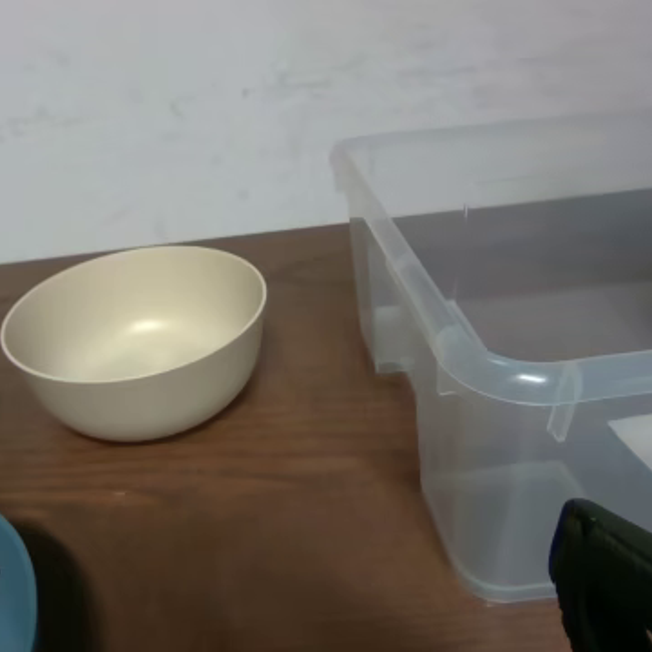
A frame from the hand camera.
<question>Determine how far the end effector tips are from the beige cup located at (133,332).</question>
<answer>13.7 inches</answer>
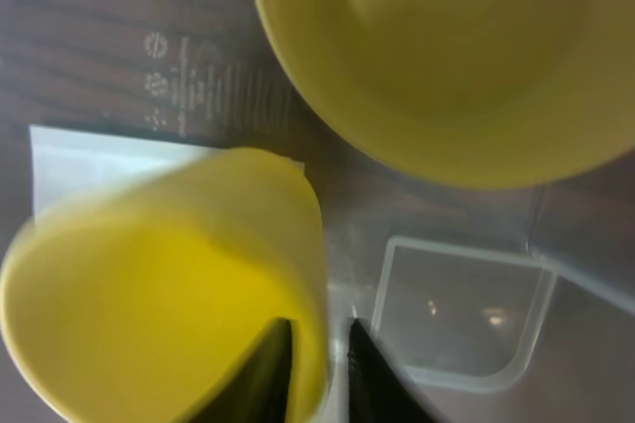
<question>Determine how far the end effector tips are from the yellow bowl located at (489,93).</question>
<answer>4.5 inches</answer>
